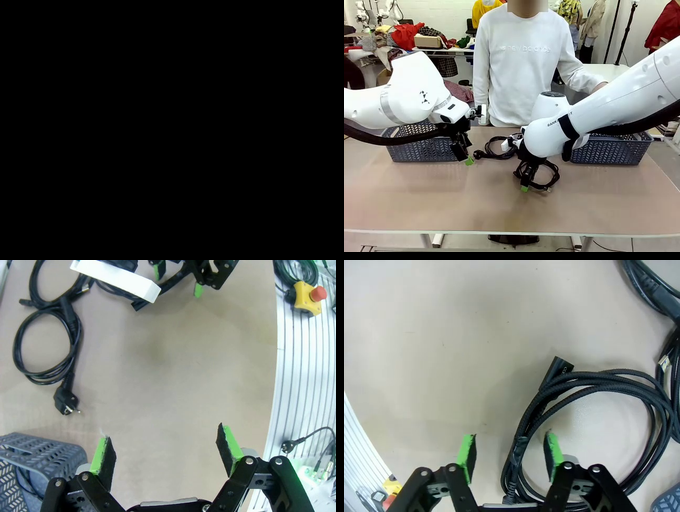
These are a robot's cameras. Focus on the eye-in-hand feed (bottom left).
Depth of the point at (115, 307) from the viewer? Reply in plain English.

28.1 centimeters from the camera.

the depth at the point at (94, 372)? Reply in plain English.

28.9 centimeters from the camera.

Camera distance of the point at (253, 496)? Reply in plain English.

45.4 centimeters, roughly.

So how far away from us is the round plug at (66, 403) in this picture? Reply in plain English.

Its depth is about 26.3 centimeters.

Of the point at (87, 431) and the point at (283, 408), which lies nearer to the camera? Reply in plain English.

It looks like the point at (87, 431) is nearer.

What's the depth to the yellow stop button at (307, 294)? Reply in plain English.

The camera is 35.2 centimeters from the yellow stop button at (307, 294).

Find the distance between the point at (100, 326) and the camera. Reply in plain English.

Roughly 28.3 centimeters from the viewpoint.

